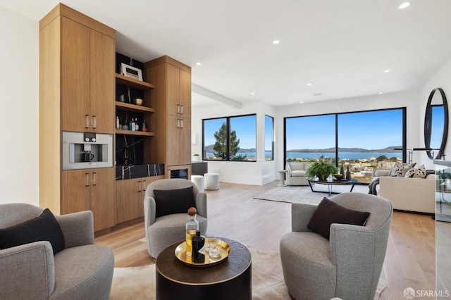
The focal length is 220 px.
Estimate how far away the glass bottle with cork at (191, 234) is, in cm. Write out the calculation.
Opposite edges: (191, 207), (191, 257)
Real span ≈ 36.2 cm
Span in the image = 257 − 207 = 50 px
Depth = focal length × real span / span in the image = 220 × 36.2 / 50 = 159.3 cm
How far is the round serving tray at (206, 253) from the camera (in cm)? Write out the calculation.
Opposite edges: (175, 257), (231, 247)
Real span ≈ 38.6 cm
Span in the image = √((231 − 175)² + (257 − 247)²) = 57 px
Depth = focal length × real span / span in the image = 220 × 38.6 / 57 = 149.0 cm
